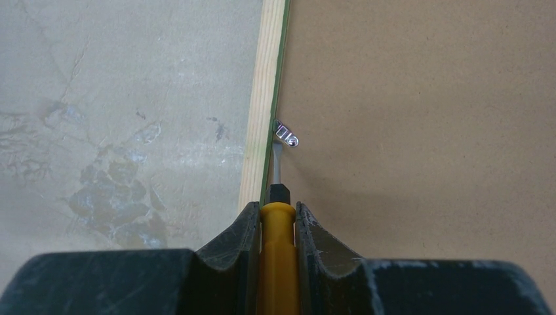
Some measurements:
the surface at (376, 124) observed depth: 17.8 cm.
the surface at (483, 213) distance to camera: 16.4 cm.
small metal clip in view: Yes.
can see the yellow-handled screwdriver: Yes.
